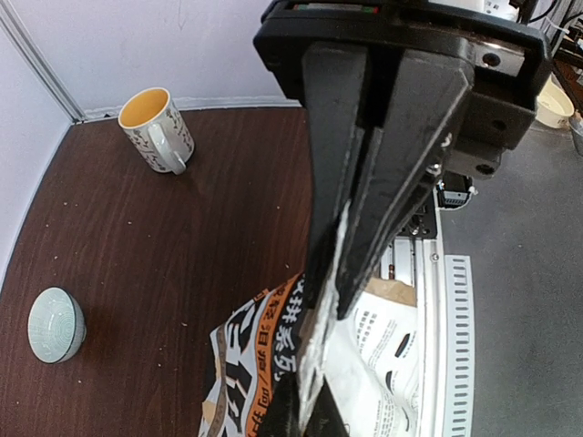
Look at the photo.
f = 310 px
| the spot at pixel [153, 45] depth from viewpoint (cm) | 47 |
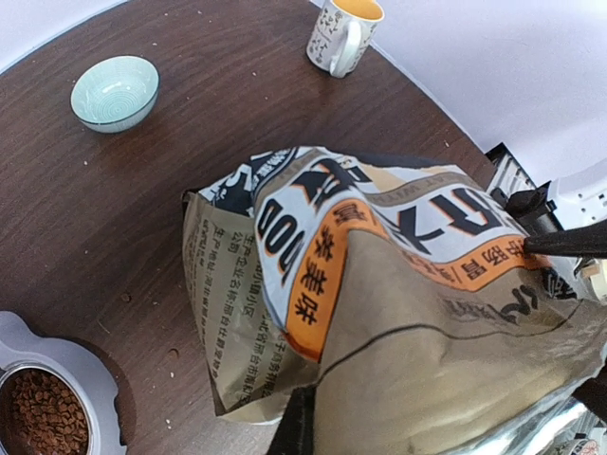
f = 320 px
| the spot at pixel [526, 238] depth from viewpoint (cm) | 13 |
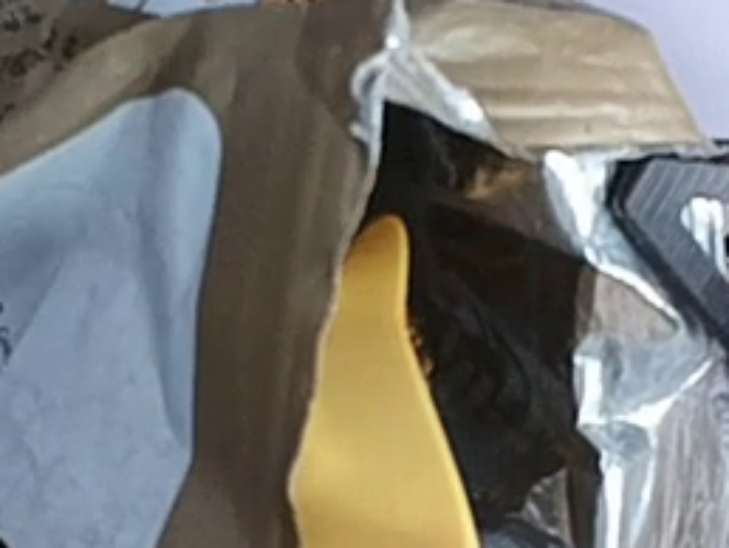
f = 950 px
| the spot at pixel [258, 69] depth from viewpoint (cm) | 13 |
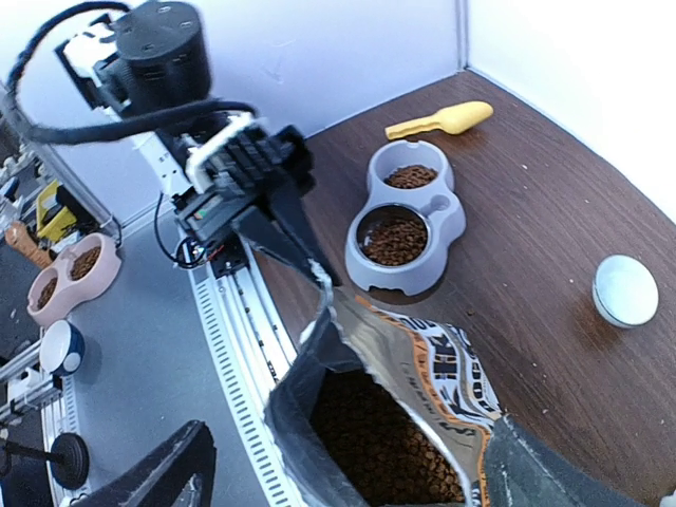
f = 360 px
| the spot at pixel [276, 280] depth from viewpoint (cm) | 59 |
